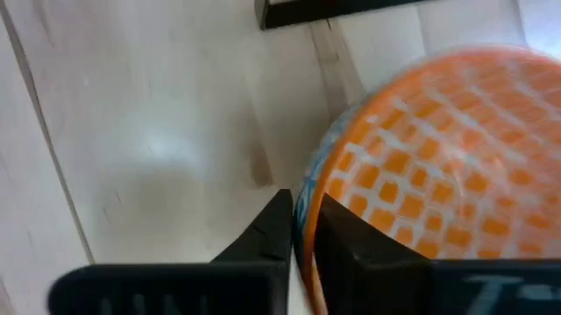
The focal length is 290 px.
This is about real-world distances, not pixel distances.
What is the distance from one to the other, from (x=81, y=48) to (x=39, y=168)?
53 mm

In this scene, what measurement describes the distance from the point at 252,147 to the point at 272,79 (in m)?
0.032

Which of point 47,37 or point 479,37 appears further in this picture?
point 479,37

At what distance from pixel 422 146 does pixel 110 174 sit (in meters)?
0.141

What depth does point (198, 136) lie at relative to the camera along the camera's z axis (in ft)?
0.411

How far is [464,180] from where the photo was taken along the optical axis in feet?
0.458

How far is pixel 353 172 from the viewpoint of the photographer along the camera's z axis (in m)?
0.127

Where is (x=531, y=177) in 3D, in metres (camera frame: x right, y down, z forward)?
(0.118, 0.009, 0.132)

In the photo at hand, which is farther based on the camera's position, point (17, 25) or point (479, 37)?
point (479, 37)

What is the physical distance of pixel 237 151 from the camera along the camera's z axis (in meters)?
0.128

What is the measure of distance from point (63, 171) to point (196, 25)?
8.4cm

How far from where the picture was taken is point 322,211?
87 mm

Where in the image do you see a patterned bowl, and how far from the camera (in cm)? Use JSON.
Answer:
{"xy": [429, 166], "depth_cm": 13.7}

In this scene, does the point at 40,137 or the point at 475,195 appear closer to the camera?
the point at 40,137

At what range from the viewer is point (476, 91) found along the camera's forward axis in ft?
0.391

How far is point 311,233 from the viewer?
0.286 feet

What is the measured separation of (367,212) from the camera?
0.431 ft

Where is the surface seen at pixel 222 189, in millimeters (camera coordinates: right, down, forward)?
(-26, 15, 128)
